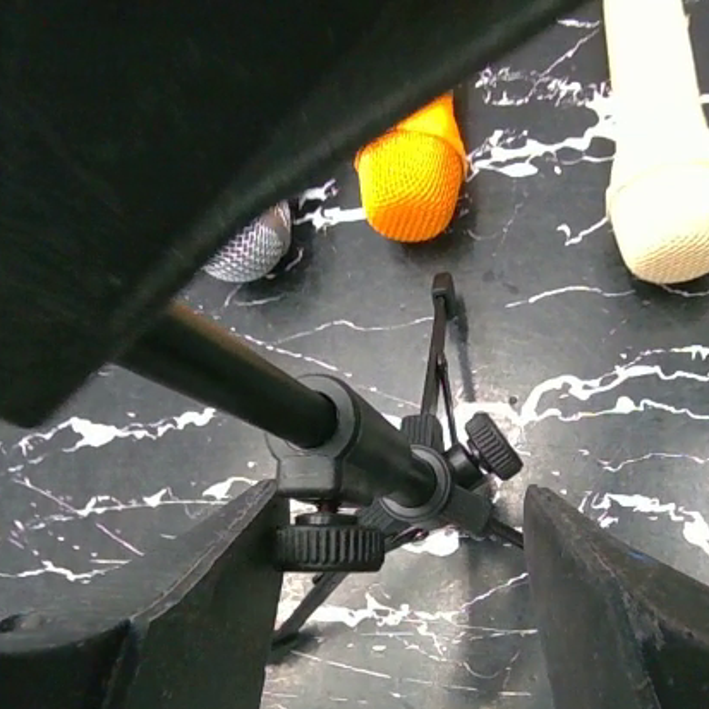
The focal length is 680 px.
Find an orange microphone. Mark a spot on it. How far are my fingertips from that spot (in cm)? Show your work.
Where the fingertips would meet: pixel (406, 499), depth ≈ 14.9 cm
Orange microphone: pixel (411, 170), depth ≈ 28.1 cm
Ahead = object depth − fingertip depth = 28.1 − 14.9 = 13.2 cm
Right of the fingertips ≈ 0.0 cm
Down from the fingertips ≈ -12.1 cm
Total distance = √(ahead² + right² + down²) = √(13.2² + 0.0² + (-12.1)²) = 17.9 cm
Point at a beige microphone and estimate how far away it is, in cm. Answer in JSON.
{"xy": [673, 179], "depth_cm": 24.9}
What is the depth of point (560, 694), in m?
0.11
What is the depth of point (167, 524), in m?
0.31
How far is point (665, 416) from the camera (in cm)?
27.0
